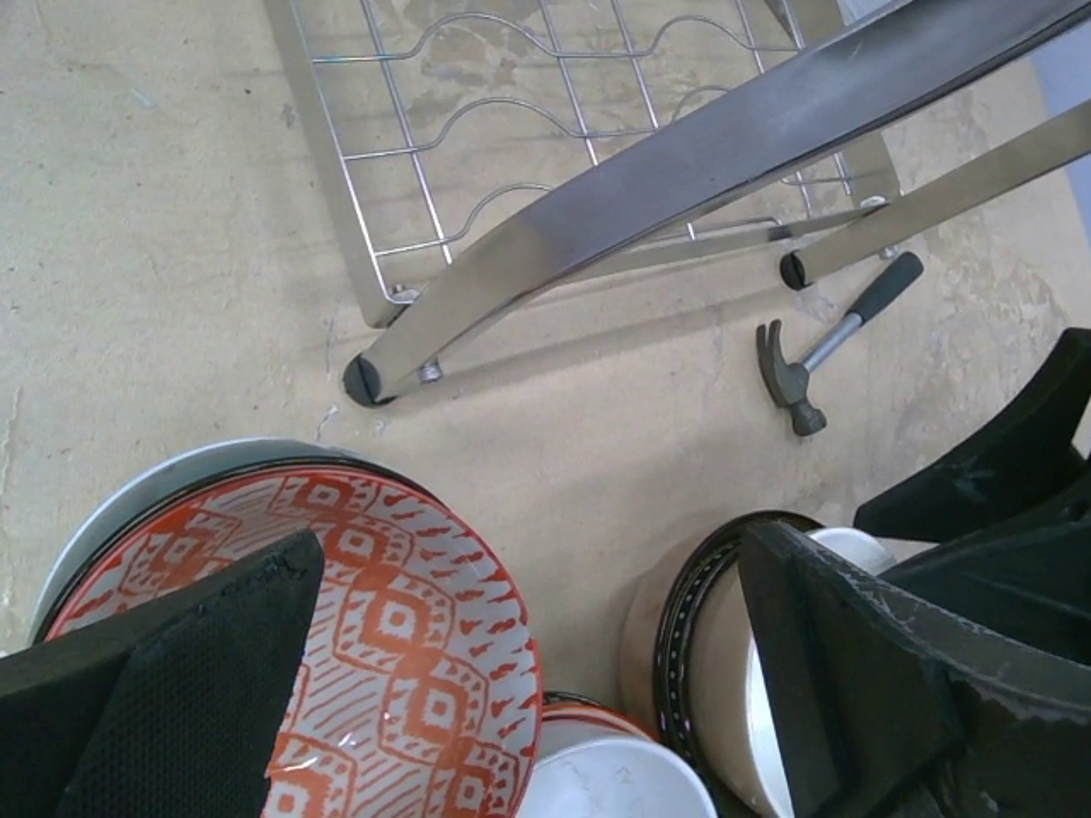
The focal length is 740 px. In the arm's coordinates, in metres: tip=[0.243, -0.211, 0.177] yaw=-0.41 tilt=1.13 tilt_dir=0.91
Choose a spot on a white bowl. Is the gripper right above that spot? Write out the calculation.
White bowl: at (604, 774)
Going straight down, the gripper lands at: (442, 554)
Error right in the picture ≈ 0.064 m
Error up in the picture ≈ -0.067 m
Picture right, in the arm's axes = (cos(yaw), sin(yaw)) = (cos(-0.41), sin(-0.41)) = (0.917, -0.399)
Picture up, in the arm's axes = (-sin(yaw), cos(yaw)) = (0.399, 0.917)
Move = error right · picture right + error up · picture up = 0.064 · (0.917, -0.399) + (-0.067) · (0.399, 0.917) = (0.032, -0.087) m
New position = tip + move = (0.243, -0.211) + (0.032, -0.087) = (0.275, -0.298) m
Distance to move = √(0.032² + (-0.087)²) = 0.093 m
Lined up (within 0.02 m)? 0.093 ≥ 0.02, so no
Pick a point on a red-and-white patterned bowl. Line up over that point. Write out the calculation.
Red-and-white patterned bowl: at (413, 716)
Going straight down, the gripper lands at: (442, 554)
Error right in the picture ≈ 0.002 m
Error up in the picture ≈ -0.046 m
Picture right, in the arm's axes = (cos(yaw), sin(yaw)) = (cos(-0.41), sin(-0.41)) = (0.917, -0.399)
Picture up, in the arm's axes = (-sin(yaw), cos(yaw)) = (0.399, 0.917)
Move = error right · picture right + error up · picture up = 0.002 · (0.917, -0.399) + (-0.046) · (0.399, 0.917) = (-0.017, -0.043) m
New position = tip + move = (0.243, -0.211) + (-0.017, -0.043) = (0.226, -0.254) m
Distance to move = √((-0.017)² + (-0.043)²) = 0.046 m
Lined up already (within 0.02 m)? 0.046 ≥ 0.02, so no
